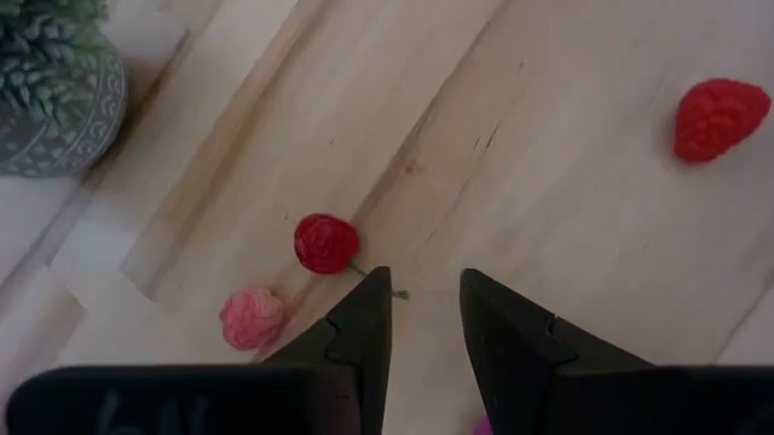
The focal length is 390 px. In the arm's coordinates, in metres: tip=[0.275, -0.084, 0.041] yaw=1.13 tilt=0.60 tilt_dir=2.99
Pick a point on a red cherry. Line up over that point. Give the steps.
Red cherry: pixel (324, 243)
Going straight down, the gripper lands at: (440, 295)
Gap right in the image ≈ -0.044 m
Gap up in the image ≈ 0.020 m
Image right, in the arm's axes = (cos(yaw), sin(yaw)) = (cos(1.13), sin(1.13)) = (0.427, 0.904)
Image up, in the arm's axes = (-sin(yaw), cos(yaw)) = (-0.904, 0.427)
Move = gap right · image right + gap up · image up = -0.044 · (0.427, 0.904) + 0.020 · (-0.904, 0.427) = (-0.037, -0.031) m
New position = tip + move = (0.275, -0.084) + (-0.037, -0.031) = (0.238, -0.115) m
Length of the move = √((-0.037)² + (-0.031)²) = 0.048 m
Lined up to begin with (within 0.02 m)? 0.048 ≥ 0.02, so no
